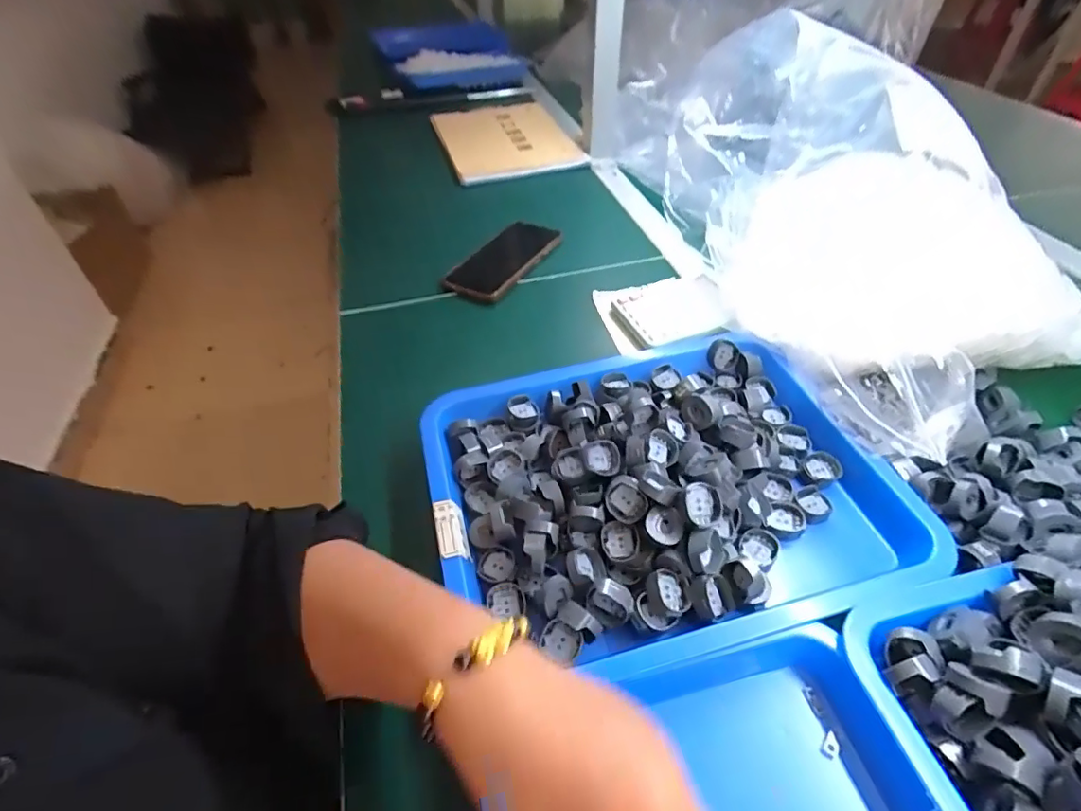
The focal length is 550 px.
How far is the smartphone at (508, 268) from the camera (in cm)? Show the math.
Opposite edges: (464, 298), (542, 226)
Physical span across the line of sight ≈ 13.5 cm
Apparent span = √((542 − 464)² + (298 − 226)²) = 106 px
Distance from the camera = focal length × physical span ÷ apparent span = 550 × 13.5 ÷ 106 = 70.0 cm
